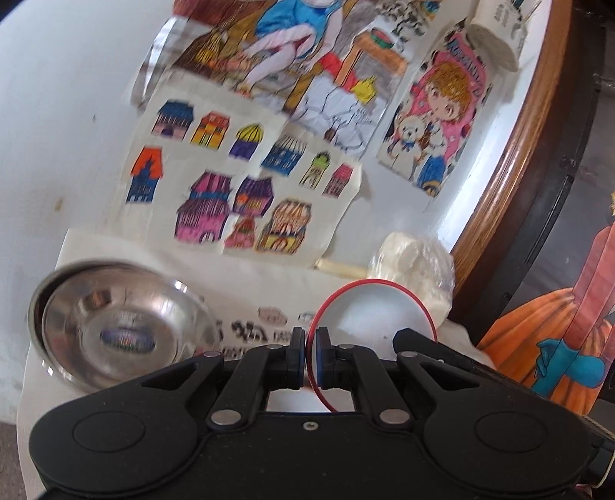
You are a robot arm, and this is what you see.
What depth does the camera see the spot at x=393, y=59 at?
381 mm.

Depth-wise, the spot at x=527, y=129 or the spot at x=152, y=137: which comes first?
The spot at x=152, y=137.

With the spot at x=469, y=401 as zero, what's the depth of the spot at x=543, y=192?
589 mm.

